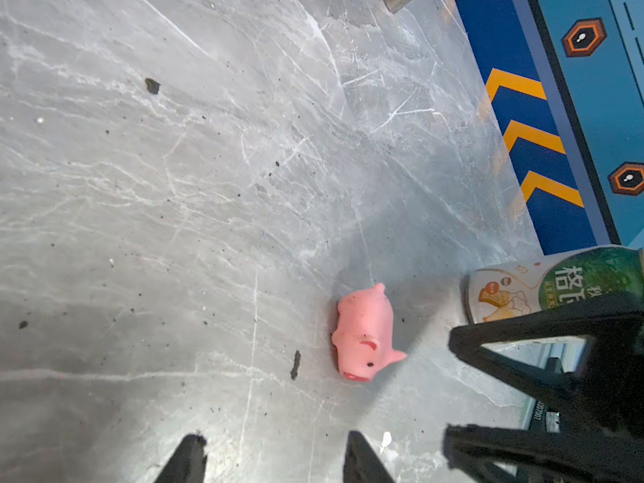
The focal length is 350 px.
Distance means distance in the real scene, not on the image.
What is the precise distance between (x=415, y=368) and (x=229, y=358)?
0.15 meters

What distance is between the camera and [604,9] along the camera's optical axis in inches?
20.73

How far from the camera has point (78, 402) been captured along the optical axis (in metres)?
0.10

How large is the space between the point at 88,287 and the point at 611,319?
0.732 feet

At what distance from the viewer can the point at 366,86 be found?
29.0 cm

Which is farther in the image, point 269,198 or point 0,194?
point 269,198

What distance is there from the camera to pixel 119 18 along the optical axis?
0.14m

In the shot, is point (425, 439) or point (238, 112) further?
point (425, 439)

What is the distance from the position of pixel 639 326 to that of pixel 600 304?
0.01 m

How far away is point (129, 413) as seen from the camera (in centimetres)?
11.2

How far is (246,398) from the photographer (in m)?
0.15

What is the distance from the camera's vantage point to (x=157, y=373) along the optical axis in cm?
12.2

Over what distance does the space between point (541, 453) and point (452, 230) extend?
9.37 inches

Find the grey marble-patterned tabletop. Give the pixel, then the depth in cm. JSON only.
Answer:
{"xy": [60, 219], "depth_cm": 10.9}

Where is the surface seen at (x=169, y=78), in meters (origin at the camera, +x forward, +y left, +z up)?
(0.155, 0.071, 0.071)

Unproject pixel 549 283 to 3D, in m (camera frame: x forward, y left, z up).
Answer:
(0.285, -0.167, -0.030)

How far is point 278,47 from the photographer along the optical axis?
0.720ft

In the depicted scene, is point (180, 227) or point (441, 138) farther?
point (441, 138)
